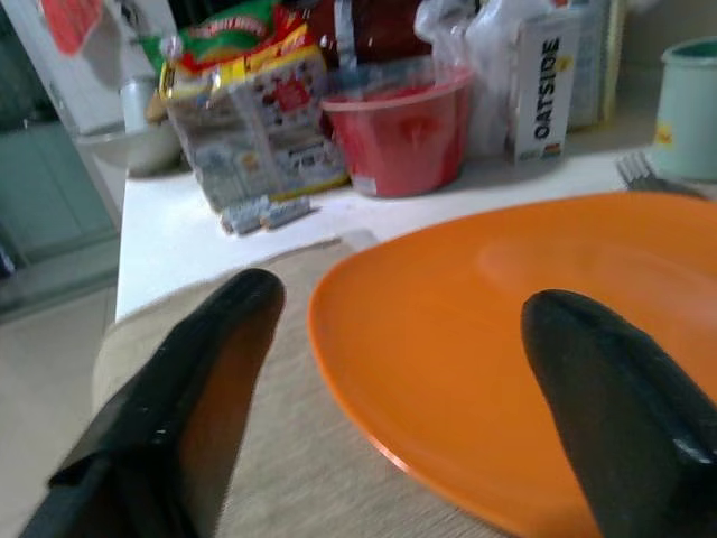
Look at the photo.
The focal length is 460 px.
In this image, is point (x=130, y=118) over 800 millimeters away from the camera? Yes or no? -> no
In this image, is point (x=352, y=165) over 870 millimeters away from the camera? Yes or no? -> no
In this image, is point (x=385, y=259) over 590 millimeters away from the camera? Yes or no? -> no
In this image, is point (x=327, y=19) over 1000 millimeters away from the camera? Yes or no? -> no
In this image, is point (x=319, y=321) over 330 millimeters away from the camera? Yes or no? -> no
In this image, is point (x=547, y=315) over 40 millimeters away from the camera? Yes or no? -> yes
